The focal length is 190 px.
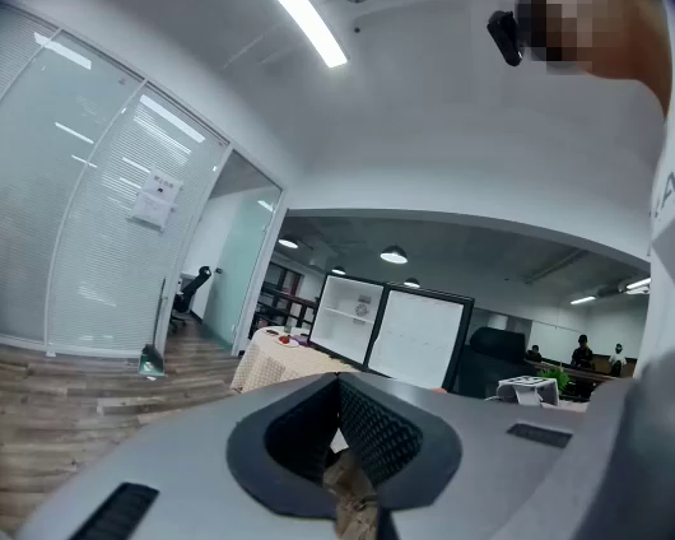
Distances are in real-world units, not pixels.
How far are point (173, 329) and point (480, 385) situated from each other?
127.37 inches

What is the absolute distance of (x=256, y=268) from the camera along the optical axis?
2.22 meters

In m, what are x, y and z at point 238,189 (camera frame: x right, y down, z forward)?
(-1.406, -1.170, 2.487)

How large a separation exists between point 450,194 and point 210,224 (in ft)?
10.86

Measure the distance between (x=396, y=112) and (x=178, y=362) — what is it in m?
3.73

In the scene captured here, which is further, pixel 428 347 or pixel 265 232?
pixel 265 232

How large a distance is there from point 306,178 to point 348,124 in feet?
3.40

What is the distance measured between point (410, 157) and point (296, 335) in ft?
6.80

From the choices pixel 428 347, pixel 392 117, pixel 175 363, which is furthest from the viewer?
pixel 392 117

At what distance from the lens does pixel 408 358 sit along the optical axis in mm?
720

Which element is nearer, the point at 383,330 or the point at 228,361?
the point at 383,330

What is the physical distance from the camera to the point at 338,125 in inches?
97.85

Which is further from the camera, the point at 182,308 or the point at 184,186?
the point at 182,308

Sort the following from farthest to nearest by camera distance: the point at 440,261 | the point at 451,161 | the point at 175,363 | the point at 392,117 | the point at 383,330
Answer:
the point at 440,261
the point at 392,117
the point at 451,161
the point at 175,363
the point at 383,330

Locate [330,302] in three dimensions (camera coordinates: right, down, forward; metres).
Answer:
(-0.043, 0.196, 1.141)

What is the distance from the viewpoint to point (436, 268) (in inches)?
140.65

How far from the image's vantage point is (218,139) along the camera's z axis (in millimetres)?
1527

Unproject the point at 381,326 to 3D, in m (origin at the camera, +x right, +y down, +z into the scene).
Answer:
(0.196, 0.253, 0.823)

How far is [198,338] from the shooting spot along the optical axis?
2.14 metres

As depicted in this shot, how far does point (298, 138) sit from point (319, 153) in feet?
1.19

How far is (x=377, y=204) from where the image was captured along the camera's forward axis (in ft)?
6.27

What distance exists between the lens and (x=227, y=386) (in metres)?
1.40

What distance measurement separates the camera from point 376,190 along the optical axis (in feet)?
6.44
